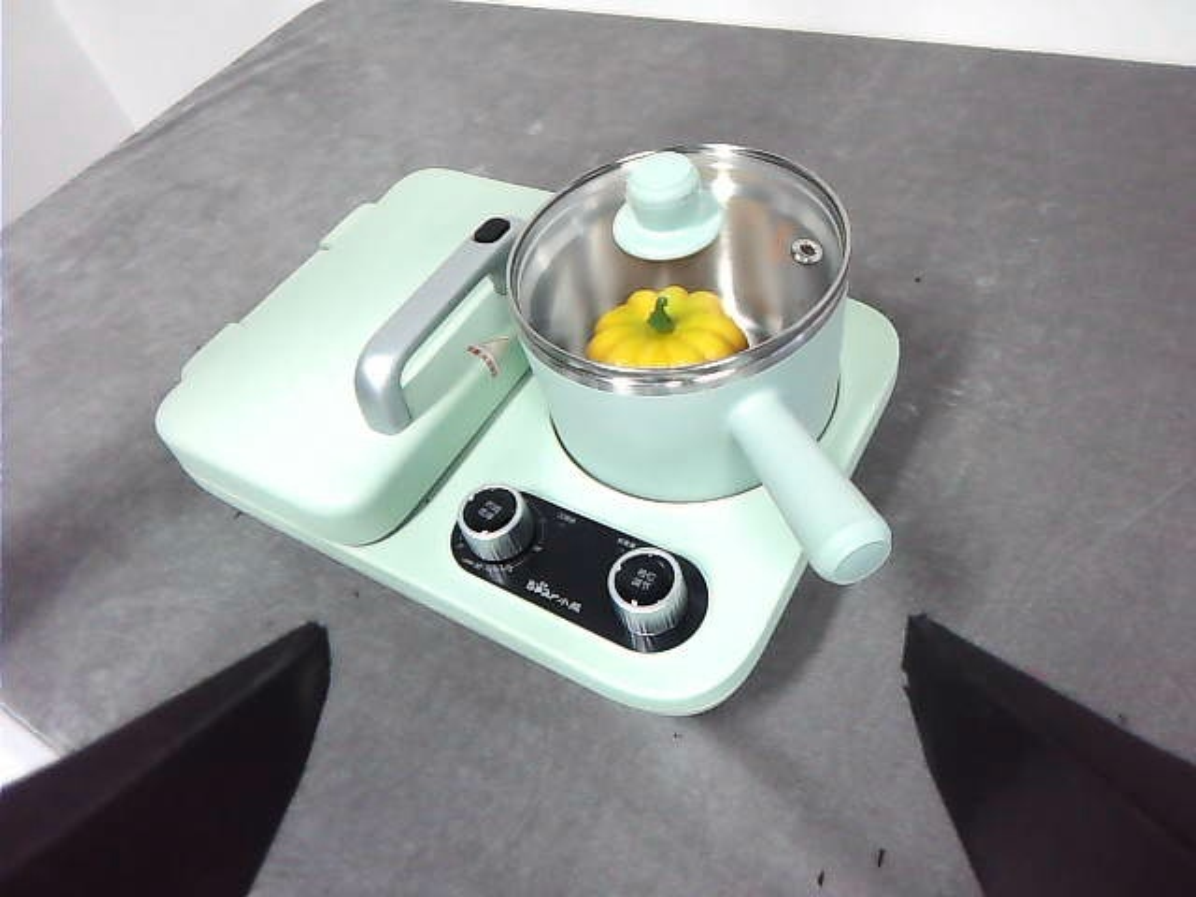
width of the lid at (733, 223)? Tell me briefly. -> It measures about 3.9 inches.
